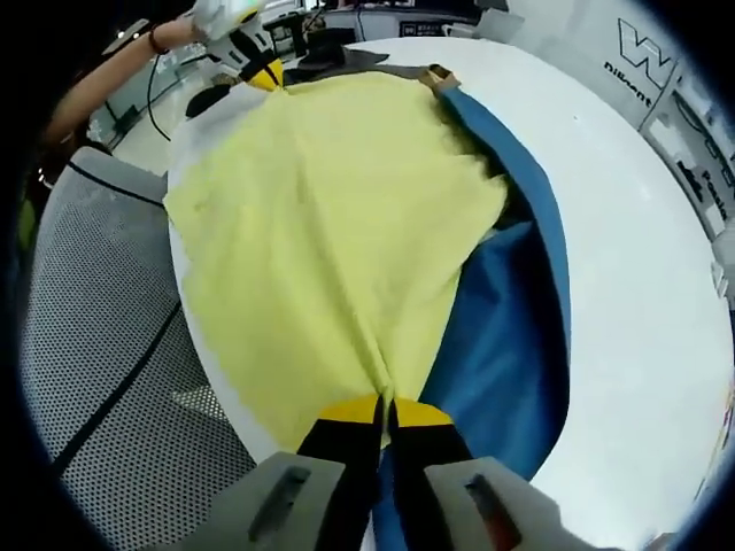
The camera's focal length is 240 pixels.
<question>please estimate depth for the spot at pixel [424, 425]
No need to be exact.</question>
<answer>The z-distance from the camera to the spot at pixel [424, 425] is 80 mm.</answer>
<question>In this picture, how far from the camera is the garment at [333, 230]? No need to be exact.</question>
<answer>The range from the camera to the garment at [333, 230] is 149 mm.</answer>
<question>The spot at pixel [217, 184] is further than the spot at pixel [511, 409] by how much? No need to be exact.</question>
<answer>The depth gap between the spot at pixel [511, 409] and the farther spot at pixel [217, 184] is 64 mm.</answer>
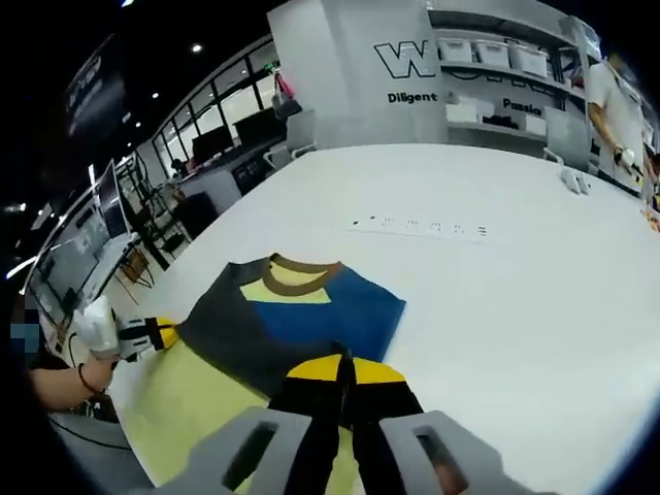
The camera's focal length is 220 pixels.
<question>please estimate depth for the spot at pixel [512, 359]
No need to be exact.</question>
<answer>The z-distance from the camera to the spot at pixel [512, 359] is 156 mm.</answer>
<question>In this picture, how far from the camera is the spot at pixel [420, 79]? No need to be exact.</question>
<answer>The range from the camera to the spot at pixel [420, 79] is 1595 mm.</answer>
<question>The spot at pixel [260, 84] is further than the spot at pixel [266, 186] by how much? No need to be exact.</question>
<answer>The depth gap between the spot at pixel [266, 186] and the farther spot at pixel [260, 84] is 1757 mm.</answer>
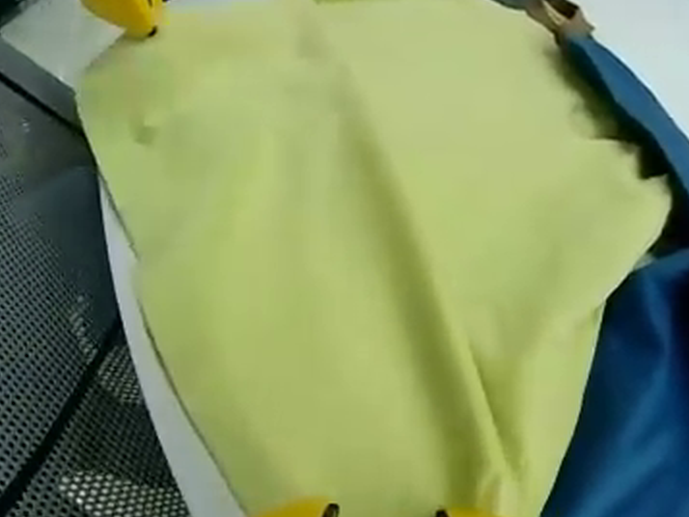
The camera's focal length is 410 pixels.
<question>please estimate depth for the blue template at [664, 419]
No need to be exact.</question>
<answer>The z-distance from the camera to the blue template at [664, 419] is 106 mm.</answer>
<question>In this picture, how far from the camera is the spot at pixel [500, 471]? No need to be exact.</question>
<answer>The range from the camera to the spot at pixel [500, 471] is 103 mm.</answer>
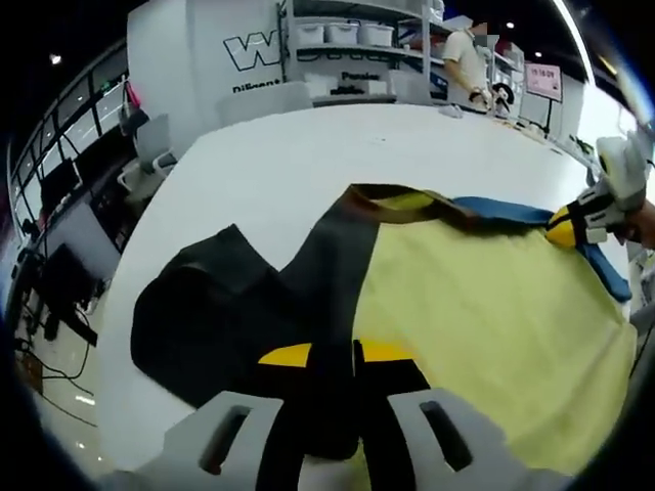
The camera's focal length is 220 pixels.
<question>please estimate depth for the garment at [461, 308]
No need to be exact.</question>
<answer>The z-distance from the camera to the garment at [461, 308] is 130 mm.</answer>
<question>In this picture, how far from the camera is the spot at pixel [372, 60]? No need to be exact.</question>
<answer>The range from the camera to the spot at pixel [372, 60] is 1987 mm.</answer>
